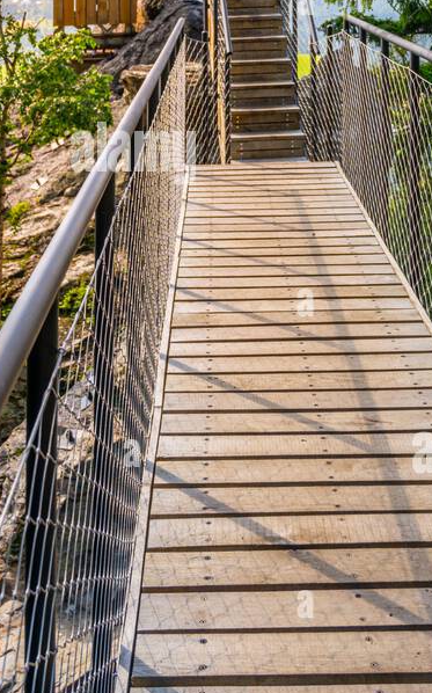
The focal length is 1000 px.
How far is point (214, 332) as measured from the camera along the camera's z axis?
4797mm

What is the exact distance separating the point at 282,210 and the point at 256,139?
2417 mm

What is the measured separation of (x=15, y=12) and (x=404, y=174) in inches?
495

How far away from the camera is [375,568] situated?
9.90 ft

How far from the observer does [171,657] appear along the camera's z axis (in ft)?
8.72

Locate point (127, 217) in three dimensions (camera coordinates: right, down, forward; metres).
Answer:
(-0.29, -0.43, 3.27)

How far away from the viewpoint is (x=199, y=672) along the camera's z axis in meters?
2.62

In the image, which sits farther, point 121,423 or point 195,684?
point 121,423

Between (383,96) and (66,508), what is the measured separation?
4.19 metres

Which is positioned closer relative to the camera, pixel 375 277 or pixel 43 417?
pixel 43 417

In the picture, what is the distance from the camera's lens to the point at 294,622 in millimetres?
2794

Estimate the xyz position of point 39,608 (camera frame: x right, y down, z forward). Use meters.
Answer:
(-0.30, 0.43, 1.74)

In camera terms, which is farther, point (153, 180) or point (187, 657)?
point (153, 180)

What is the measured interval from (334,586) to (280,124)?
7.01 m

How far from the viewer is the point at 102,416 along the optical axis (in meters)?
2.52

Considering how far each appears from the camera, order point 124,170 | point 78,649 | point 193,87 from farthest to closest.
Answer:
1. point 193,87
2. point 124,170
3. point 78,649

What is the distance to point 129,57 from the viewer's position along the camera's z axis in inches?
617

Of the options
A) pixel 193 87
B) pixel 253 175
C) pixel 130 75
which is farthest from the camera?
pixel 130 75

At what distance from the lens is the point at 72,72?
14248 millimetres

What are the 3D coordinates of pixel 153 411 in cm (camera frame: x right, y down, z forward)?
(-25, 25, 398)

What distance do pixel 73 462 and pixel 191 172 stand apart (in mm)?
5862

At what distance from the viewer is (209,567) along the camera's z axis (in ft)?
9.93

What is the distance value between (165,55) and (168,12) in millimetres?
10429
